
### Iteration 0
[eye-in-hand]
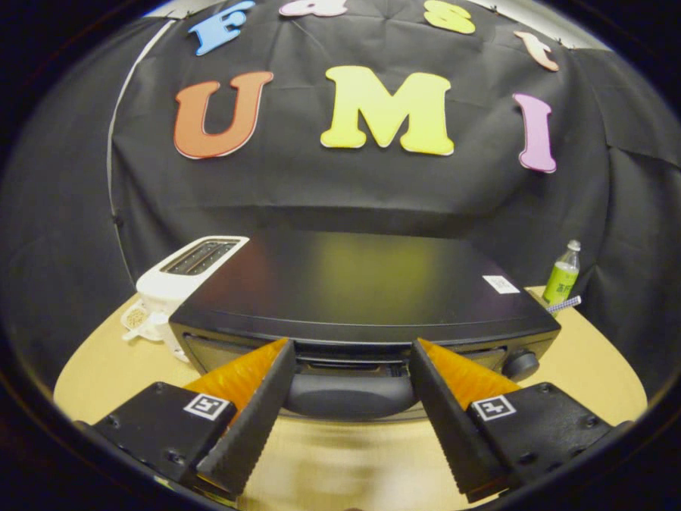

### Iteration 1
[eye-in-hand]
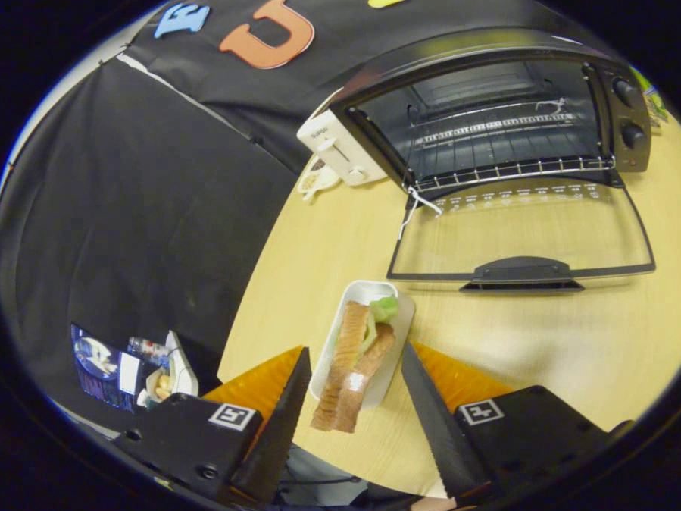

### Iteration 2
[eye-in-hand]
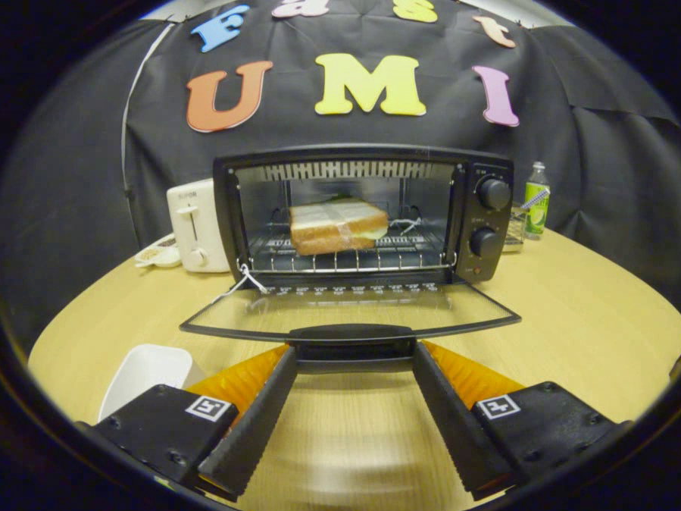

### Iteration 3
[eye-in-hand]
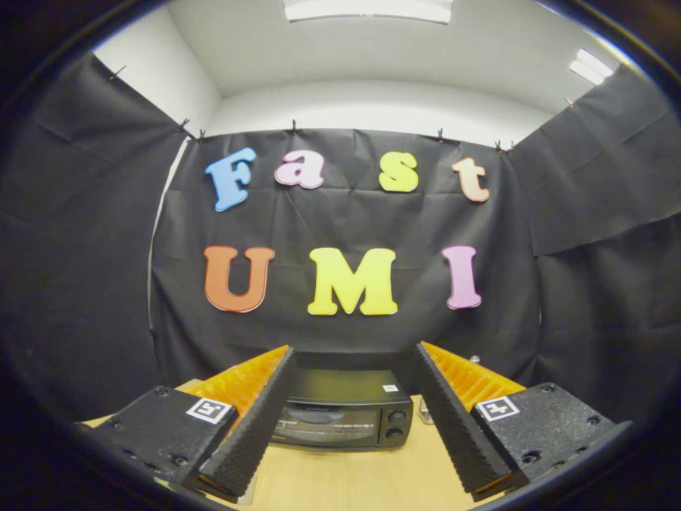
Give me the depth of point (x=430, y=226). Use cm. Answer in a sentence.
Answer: I'd say 100.9 cm.
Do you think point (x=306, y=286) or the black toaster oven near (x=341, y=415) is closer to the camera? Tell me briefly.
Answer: Looks like the black toaster oven near (x=341, y=415).
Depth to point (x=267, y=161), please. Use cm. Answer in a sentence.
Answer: The depth is 109.4 cm.
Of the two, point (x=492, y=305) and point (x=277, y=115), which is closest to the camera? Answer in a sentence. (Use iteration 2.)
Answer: Point (x=492, y=305) is closer to the camera.
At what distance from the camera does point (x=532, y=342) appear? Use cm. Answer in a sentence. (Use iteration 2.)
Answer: The camera is 18.0 cm from point (x=532, y=342).
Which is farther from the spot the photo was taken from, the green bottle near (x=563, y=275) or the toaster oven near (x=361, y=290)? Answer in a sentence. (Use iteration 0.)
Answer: The green bottle is the farther one.
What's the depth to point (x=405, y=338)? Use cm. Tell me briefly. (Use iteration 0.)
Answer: Maybe 14.9 cm.
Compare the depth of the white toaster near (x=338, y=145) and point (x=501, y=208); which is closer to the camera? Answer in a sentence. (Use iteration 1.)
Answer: I'd say point (x=501, y=208).
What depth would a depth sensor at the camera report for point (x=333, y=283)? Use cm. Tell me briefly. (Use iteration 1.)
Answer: 35.1 cm from the camera.
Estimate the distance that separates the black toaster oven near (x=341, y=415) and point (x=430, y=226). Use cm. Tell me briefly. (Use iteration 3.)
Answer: Just about 90.3 cm.
